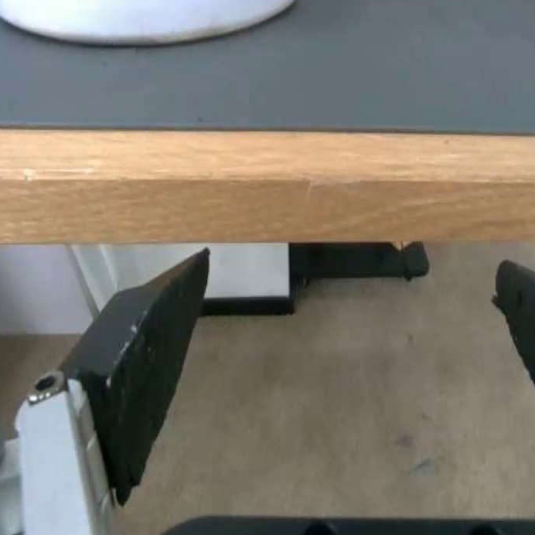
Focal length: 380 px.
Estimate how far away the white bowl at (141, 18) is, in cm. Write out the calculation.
Actual size ≈ 13.0 cm
Edge pixels: (3, 18), (266, 18)
Size in pixels = 266 - 3 = 263 px
Distance from the camera = focal length * actual size / size in pixels = 380 * 13.0 / 263 = 18.8 cm
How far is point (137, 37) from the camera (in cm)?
17.9
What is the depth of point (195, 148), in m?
0.14
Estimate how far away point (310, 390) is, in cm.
99.3
